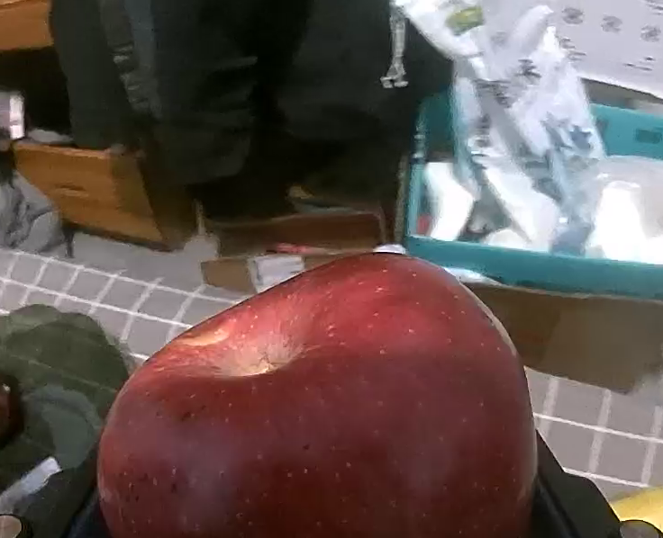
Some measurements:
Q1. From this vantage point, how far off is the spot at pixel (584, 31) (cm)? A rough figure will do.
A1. ~61 cm

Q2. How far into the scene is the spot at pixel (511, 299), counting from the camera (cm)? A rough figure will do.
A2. ~53 cm

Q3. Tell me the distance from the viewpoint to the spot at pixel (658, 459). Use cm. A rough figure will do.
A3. ~32 cm

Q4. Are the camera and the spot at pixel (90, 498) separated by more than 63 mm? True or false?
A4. true

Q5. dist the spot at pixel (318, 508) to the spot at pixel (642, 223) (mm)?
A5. ~548 mm

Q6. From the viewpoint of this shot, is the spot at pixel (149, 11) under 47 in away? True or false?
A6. true

